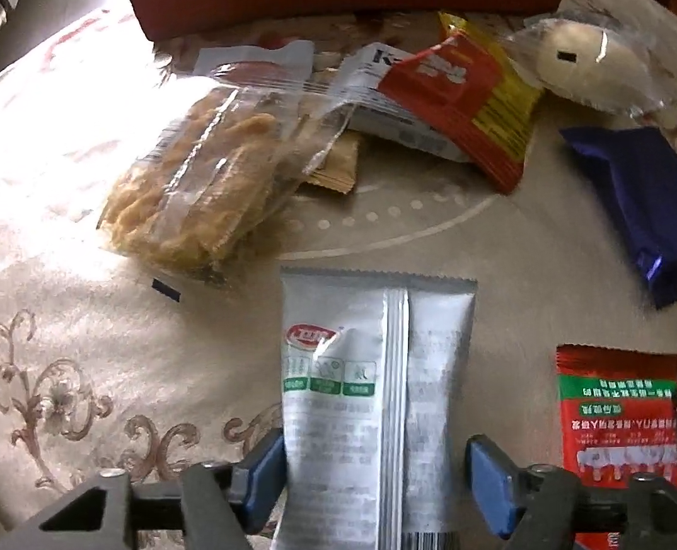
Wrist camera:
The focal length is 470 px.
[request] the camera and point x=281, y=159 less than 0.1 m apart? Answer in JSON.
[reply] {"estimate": false}
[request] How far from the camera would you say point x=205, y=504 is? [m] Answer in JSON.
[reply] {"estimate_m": 0.081}
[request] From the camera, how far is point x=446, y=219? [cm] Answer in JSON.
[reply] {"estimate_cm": 19.8}
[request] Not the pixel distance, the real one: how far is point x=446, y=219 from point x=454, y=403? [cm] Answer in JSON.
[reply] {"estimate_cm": 9.0}
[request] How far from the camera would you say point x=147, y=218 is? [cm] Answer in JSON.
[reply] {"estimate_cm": 16.4}
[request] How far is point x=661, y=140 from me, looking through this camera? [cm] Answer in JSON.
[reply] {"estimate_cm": 21.2}
